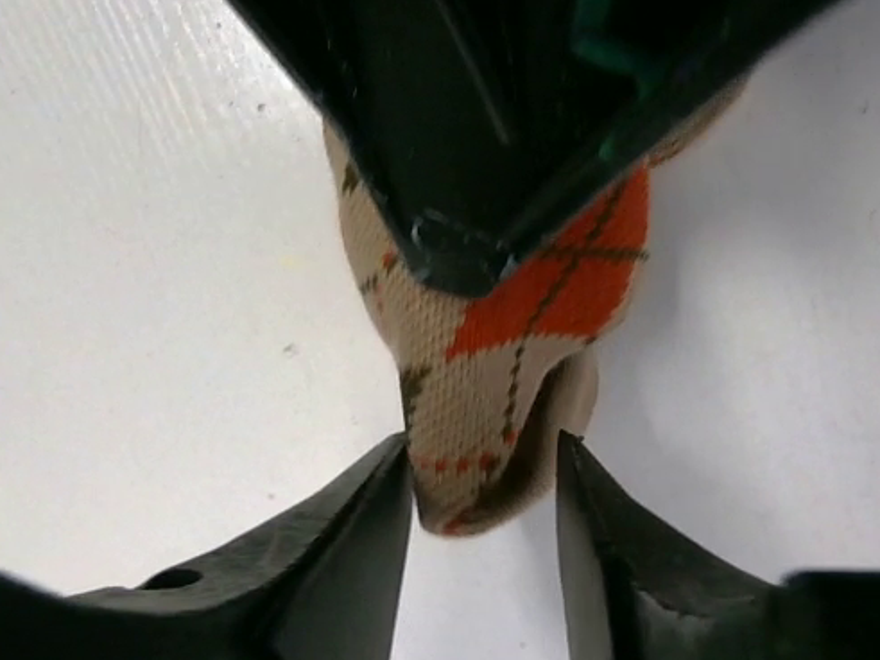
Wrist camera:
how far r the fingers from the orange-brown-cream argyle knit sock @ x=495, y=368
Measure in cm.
3.5 cm
